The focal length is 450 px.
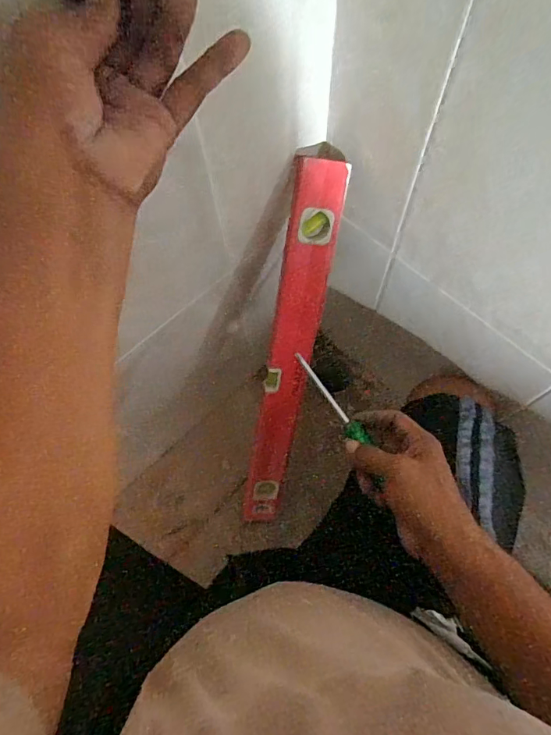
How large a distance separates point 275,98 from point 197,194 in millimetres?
118

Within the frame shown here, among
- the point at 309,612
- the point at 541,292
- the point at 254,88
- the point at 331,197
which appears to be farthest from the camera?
the point at 331,197

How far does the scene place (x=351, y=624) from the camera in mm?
354

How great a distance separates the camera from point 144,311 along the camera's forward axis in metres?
0.55

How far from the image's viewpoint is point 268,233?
58.4cm

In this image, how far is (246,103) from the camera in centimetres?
42.1

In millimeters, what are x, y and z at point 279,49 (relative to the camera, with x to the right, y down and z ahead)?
(4, -281, 397)

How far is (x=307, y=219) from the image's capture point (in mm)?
550

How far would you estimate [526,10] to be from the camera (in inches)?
12.02

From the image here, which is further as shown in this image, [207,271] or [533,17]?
[207,271]

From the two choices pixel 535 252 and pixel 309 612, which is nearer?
pixel 309 612

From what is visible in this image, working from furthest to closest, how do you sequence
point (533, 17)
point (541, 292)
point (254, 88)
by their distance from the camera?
point (541, 292) → point (254, 88) → point (533, 17)

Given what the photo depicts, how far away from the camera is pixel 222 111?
411mm

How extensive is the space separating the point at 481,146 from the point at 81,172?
0.34 m

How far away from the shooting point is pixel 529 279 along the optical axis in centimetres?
46.0

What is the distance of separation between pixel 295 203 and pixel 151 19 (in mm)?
301

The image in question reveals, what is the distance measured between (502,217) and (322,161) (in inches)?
7.96

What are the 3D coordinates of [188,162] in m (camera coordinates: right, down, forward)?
(-0.084, -0.198, 0.436)

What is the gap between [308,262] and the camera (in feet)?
1.89

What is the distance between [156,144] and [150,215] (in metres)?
0.23

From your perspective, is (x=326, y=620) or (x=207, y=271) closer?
(x=326, y=620)

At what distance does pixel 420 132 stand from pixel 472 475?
14.99 inches

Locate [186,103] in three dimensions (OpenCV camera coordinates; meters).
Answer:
(-0.053, -0.157, 0.268)
